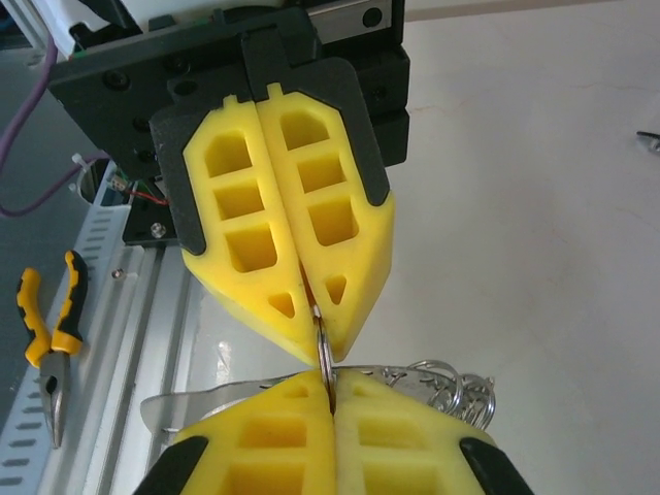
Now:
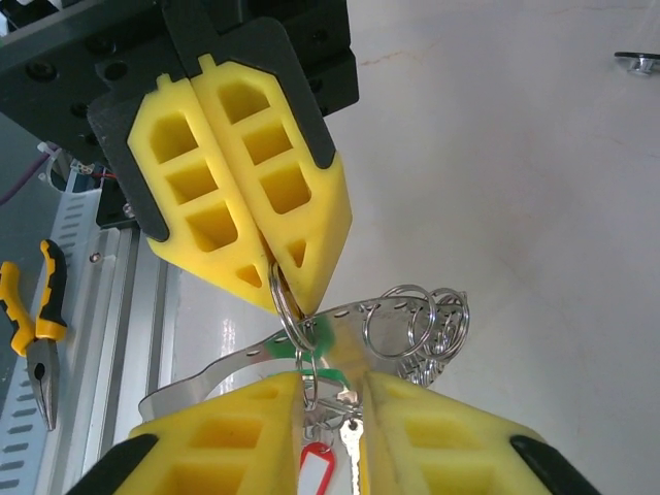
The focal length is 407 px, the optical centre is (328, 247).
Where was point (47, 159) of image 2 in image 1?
[79, 170]
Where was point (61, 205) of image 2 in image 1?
[88, 217]
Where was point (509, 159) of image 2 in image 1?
[532, 221]
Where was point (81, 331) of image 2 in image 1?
[96, 348]
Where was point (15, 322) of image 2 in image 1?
[33, 331]
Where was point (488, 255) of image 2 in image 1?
[508, 314]
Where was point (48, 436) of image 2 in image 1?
[52, 454]
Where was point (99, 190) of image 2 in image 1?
[128, 206]
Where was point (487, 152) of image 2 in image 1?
[511, 212]
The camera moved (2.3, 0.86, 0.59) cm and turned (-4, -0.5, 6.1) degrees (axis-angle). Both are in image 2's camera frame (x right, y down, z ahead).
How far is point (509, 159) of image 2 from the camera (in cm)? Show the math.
Match in image 1: (532, 221)
Lens distortion: small
Corrected for the turn = (532, 221) rotated by (4, 0.5, -6.1) degrees = (533, 170)
Disparity in x = 533 - 509 = 24 px
Pixels from centre = 533 - 328 = 205 px
Depth = (focal length * move right - pixels from centre * move ahead) / disparity = (407 * 2.3 - 205 * 0.59) / 24 = (936.1 - 120.95) / 24 = 815.15 / 24 = 34.0 cm
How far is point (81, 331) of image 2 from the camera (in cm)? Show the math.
Match in image 1: (96, 348)
Lens distortion: small
Corrected for the turn = (96, 348) rotated by (4, 0.5, -6.1) degrees = (115, 341)
Disparity in x = 115 - 81 = 34 px
Pixels from centre = 115 - 328 = -213 px
Depth = (focal length * move right - pixels from centre * move ahead) / disparity = (407 * 2.3 - (-213) * 0.59) / 34 = (936.1 - (-125.67)) / 34 = 1061.77 / 34 = 31.2 cm
